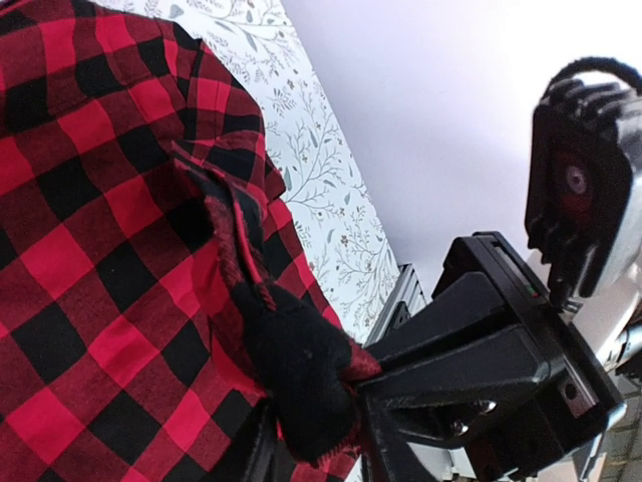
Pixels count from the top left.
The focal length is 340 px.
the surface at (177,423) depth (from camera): 21.7 cm
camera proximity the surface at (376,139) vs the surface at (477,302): the surface at (477,302)
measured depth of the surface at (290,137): 44.7 cm
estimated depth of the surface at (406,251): 68.2 cm
